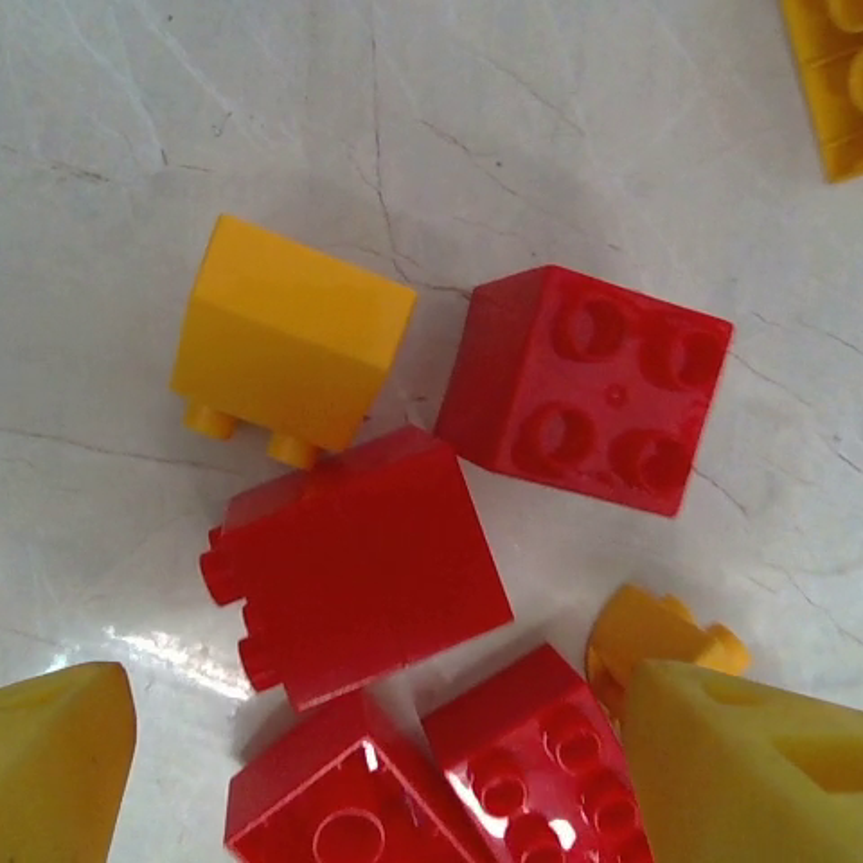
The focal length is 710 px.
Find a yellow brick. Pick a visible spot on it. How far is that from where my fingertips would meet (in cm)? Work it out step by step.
Where the fingertips would meet: at (376, 701), depth ≈ 9.3 cm
Yellow brick: at (288, 340), depth ≈ 10.7 cm
Forward = object depth - fingertip depth = 10.7 - 9.3 = 1.4 cm
Right of the fingertips ≈ -1.3 cm
Down from the fingertips ≈ -4.9 cm
Straight-line distance = √(forward² + right² + down²) = √(1.4² + (-1.3)² + (-4.9)²) = 5.3 cm
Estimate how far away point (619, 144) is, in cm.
14.0
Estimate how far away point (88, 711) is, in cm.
8.0
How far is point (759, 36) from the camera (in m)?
0.14
